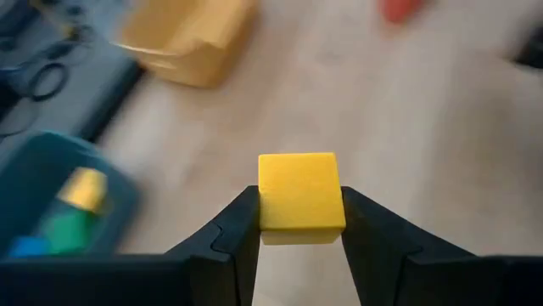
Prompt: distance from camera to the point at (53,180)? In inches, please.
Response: 9.8

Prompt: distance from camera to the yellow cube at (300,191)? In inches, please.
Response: 3.8

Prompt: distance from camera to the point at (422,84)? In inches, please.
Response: 9.1

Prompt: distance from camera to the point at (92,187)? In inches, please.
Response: 8.8

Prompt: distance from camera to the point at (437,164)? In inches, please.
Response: 7.9

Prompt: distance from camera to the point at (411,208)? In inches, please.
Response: 7.5

